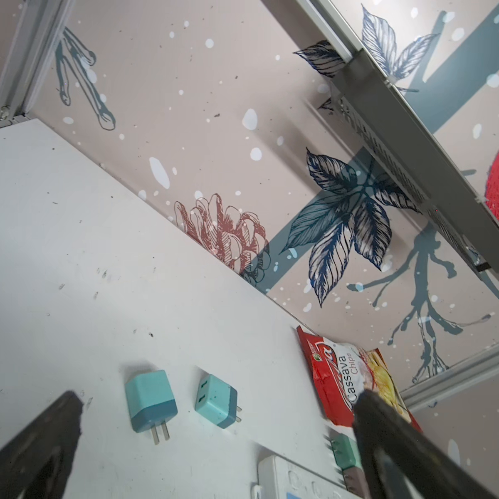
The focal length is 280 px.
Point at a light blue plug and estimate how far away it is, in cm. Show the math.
Location: (216, 397)
Opposite edges: (198, 389), (236, 413)
Span in the image = sqrt((236 - 198)^2 + (413 - 389)^2) = 45 px
True span: about 5.2 cm
Depth = focal length * true span / span in the image = 280 * 5.2 / 45 = 32.4 cm
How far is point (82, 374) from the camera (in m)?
0.278
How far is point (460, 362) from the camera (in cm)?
77.7
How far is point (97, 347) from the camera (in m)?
0.306
